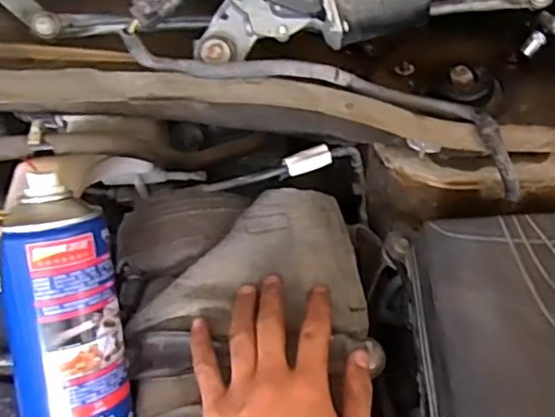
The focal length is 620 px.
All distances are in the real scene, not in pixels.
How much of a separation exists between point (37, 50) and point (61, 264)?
270 millimetres

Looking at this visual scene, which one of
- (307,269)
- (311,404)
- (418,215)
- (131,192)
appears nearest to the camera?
(311,404)

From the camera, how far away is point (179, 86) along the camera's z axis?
0.49 m

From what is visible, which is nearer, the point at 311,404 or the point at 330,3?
the point at 311,404

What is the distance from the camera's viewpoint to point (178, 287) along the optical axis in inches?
19.16

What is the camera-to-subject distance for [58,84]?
490 millimetres

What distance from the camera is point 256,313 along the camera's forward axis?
0.47m

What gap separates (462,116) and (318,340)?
0.21 meters

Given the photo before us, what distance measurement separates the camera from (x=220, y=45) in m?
0.49

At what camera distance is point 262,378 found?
42.0 centimetres

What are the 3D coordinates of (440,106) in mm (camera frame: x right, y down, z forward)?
(134, -84, 488)

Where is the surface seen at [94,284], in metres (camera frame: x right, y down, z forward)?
(-0.113, 0.047, 0.420)

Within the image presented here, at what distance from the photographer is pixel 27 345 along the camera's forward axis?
0.42 metres

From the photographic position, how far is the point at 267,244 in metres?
0.51

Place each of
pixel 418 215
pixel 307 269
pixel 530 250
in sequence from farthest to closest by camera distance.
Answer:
1. pixel 418 215
2. pixel 307 269
3. pixel 530 250

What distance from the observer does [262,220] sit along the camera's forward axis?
508 mm

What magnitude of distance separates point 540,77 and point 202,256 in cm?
36.8

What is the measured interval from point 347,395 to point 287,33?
0.27m

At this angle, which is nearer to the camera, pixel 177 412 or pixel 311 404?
pixel 311 404

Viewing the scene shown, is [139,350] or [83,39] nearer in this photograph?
[139,350]

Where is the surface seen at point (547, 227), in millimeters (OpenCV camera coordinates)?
(214, 15, 464)

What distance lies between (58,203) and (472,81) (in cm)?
37.0

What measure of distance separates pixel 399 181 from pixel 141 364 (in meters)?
0.26
